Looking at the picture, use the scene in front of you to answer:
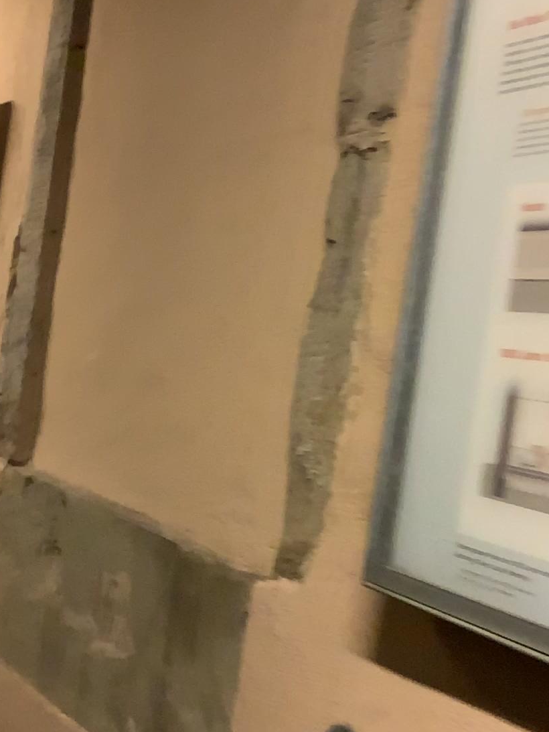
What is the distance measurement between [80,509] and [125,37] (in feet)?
3.54

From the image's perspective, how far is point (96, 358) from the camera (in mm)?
2391

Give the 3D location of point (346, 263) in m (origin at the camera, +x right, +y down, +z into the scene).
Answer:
(0.11, -0.15, 1.56)

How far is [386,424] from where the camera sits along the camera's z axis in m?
1.35

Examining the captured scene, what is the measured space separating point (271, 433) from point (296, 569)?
251mm

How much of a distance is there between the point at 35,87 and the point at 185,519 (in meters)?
1.40

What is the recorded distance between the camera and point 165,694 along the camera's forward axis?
183cm

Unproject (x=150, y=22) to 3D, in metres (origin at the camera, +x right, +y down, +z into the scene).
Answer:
(-0.27, -0.76, 2.35)

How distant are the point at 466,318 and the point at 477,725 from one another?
45 centimetres

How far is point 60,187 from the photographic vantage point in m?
2.67

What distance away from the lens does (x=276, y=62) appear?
1878mm

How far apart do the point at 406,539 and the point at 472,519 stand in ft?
0.36

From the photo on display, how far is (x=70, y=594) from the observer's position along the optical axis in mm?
2204

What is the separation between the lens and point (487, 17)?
4.08 ft

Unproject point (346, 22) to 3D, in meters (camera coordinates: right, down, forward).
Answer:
(0.11, -0.54, 1.67)

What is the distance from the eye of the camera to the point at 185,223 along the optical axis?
2.10 m

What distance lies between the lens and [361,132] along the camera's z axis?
157 centimetres
